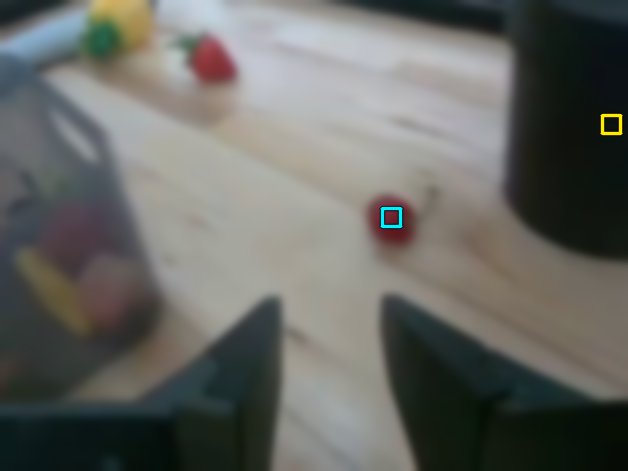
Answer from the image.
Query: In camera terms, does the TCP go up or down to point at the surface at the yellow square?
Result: up
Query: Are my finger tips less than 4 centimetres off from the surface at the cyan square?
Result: no
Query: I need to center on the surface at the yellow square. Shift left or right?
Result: right
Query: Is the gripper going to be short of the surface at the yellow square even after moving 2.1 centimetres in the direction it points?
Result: yes
